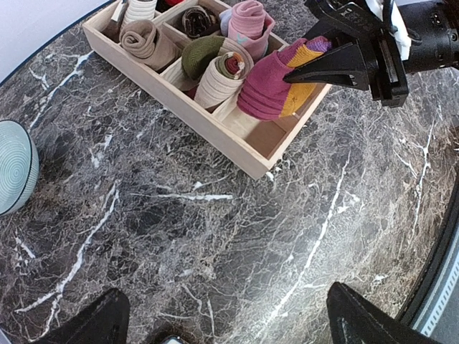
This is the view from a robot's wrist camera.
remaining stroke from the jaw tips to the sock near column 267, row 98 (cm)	16.8
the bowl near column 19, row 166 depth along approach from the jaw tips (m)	0.154
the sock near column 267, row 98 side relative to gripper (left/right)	right
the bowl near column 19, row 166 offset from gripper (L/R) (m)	left 0.258
